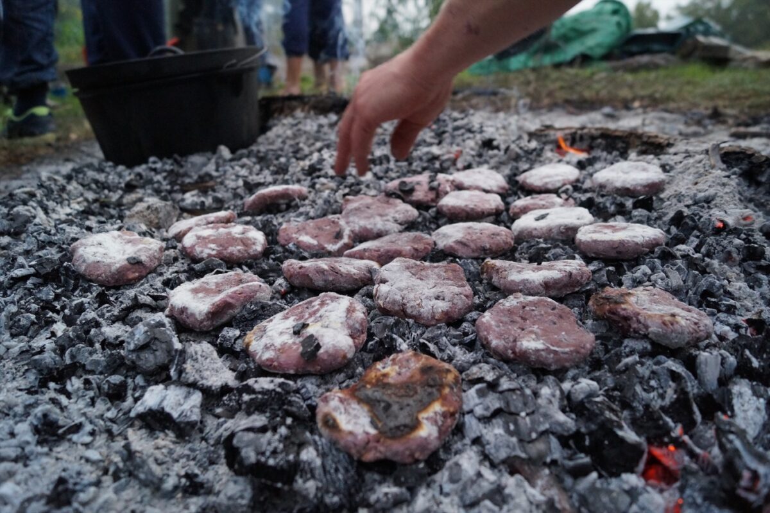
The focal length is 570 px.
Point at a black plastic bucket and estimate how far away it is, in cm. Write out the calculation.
Pixel: (172, 105)
Edge pixels: (86, 113), (257, 96)
Size in pixels = sqrt((257 - 86)**2 + (113 - 96)**2) = 172 px
Physical size ~ 27.0 cm
Depth = focal length * physical size / size in pixels = 570 * 27.0 / 172 = 89.5 cm
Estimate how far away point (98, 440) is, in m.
0.377
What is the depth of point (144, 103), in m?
0.867
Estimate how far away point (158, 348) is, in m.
0.428
